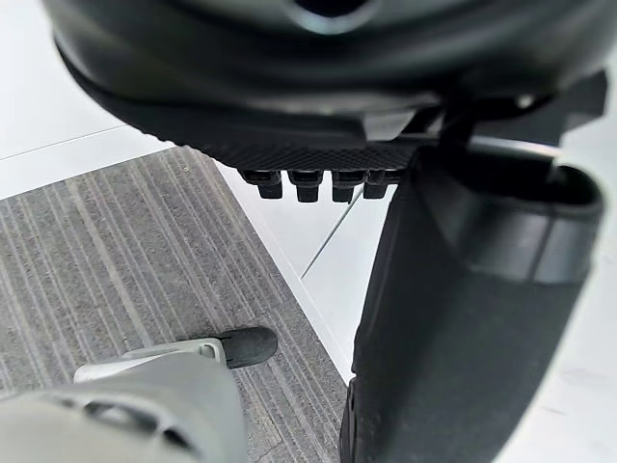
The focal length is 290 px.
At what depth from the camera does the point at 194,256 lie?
23.87 inches

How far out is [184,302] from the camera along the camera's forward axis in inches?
22.53

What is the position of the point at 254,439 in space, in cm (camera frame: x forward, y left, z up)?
(52.2, 12.6, -35.4)

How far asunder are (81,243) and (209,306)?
27.3cm

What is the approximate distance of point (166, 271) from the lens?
58.3 centimetres

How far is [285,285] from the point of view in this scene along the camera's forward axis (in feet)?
2.072

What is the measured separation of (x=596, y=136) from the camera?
125mm

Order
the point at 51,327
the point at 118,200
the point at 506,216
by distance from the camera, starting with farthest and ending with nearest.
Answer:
the point at 118,200, the point at 51,327, the point at 506,216

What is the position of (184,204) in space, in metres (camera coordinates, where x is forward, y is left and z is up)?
(0.639, 0.306, 0.086)

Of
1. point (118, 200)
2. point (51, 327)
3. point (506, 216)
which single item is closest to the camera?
point (506, 216)

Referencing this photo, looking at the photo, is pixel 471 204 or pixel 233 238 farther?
pixel 233 238

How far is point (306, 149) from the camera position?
2.50 inches

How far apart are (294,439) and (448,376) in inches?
23.75

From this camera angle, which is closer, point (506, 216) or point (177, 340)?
point (506, 216)

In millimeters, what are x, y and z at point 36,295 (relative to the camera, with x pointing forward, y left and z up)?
(515, 517, -95)

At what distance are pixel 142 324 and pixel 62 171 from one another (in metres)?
0.350

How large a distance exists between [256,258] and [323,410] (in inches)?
13.23

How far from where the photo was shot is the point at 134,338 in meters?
0.531

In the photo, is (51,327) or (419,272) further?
(51,327)

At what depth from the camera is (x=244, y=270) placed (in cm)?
62.2

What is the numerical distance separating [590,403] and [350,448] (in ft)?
0.522

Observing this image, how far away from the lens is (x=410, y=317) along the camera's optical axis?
51 mm

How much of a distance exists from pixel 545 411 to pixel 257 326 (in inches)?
19.42
